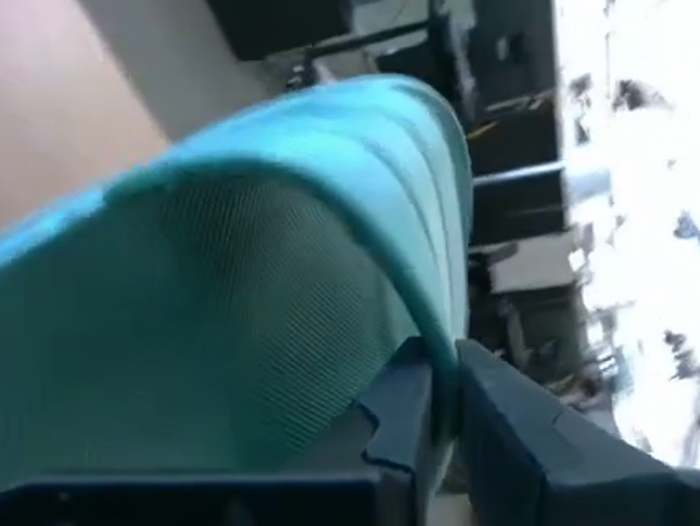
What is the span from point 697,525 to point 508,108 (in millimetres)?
2915

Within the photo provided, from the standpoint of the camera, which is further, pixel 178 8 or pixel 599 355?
pixel 599 355

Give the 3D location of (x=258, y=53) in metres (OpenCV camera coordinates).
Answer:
(-0.391, -0.908, 2.332)

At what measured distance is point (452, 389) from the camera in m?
0.09

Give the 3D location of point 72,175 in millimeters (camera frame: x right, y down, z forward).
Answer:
(-186, -59, 371)

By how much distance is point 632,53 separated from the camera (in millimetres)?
3384

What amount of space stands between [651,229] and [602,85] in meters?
1.05

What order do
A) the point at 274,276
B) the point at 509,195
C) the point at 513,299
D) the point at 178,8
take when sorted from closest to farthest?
1. the point at 274,276
2. the point at 178,8
3. the point at 509,195
4. the point at 513,299

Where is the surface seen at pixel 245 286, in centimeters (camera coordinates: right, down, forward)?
(-2.8, 0.6, 14.4)

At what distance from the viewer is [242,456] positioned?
14.0 cm

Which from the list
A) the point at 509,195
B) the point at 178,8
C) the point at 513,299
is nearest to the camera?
the point at 178,8

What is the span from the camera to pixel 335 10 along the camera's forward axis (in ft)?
7.33

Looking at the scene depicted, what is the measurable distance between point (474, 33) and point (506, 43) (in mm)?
168

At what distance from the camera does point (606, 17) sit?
339.1 centimetres

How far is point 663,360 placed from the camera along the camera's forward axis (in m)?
3.57

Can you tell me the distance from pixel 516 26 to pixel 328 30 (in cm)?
92.7

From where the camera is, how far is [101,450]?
14.0 centimetres

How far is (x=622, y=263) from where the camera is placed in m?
3.75

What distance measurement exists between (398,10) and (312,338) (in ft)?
9.58

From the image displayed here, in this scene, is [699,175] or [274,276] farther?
[699,175]

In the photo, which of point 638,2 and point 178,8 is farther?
point 638,2

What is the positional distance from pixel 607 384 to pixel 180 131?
11.580ft

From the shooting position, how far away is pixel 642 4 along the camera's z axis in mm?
3239
